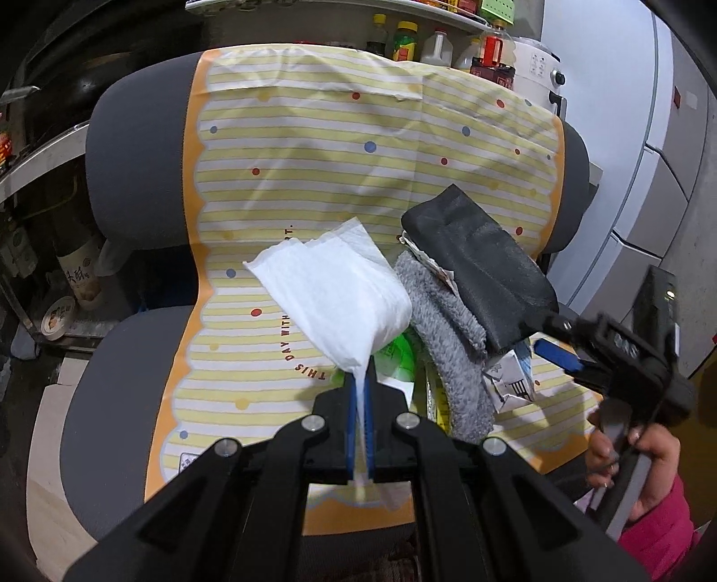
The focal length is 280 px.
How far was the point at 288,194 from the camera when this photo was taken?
0.321 m

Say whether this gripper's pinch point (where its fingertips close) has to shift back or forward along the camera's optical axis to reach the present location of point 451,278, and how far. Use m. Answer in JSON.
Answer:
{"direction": "forward", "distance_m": 0.086}

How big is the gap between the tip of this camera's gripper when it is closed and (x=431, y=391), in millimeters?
113

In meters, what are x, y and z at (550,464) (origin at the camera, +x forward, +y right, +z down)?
(0.217, 0.219, 0.184)

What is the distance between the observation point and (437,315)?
20.6 centimetres

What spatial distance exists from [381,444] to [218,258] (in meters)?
0.367

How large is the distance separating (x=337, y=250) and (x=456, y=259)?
0.128m

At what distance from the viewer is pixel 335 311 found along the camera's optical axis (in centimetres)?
12.6

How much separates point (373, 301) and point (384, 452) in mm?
76

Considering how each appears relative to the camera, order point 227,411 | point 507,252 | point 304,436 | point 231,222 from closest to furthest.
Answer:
point 304,436 < point 507,252 < point 227,411 < point 231,222

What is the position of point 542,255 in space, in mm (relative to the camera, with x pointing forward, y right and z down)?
(457, 368, -95)

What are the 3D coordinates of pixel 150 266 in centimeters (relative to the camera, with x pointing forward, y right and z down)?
(33.6, -31.8, -5.6)

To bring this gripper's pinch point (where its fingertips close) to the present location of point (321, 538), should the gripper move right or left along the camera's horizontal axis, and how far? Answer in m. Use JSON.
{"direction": "left", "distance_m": 0.030}

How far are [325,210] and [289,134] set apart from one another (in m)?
0.110

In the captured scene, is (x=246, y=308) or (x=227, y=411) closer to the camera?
(x=227, y=411)

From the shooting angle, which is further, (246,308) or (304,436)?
(246,308)

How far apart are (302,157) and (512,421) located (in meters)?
0.399

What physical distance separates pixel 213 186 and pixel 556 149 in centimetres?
54.9

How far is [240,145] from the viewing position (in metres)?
0.275

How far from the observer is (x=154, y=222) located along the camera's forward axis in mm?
289

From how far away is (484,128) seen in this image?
1.004 feet

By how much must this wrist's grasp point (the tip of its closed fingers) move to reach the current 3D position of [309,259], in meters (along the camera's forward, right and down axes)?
(0.013, -0.025, -0.058)

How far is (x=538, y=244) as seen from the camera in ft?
1.391

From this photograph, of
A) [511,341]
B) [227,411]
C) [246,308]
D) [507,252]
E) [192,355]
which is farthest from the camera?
[246,308]

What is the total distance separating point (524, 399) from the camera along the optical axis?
21.0cm

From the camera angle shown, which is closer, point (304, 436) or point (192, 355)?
point (304, 436)

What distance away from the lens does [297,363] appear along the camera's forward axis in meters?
0.300
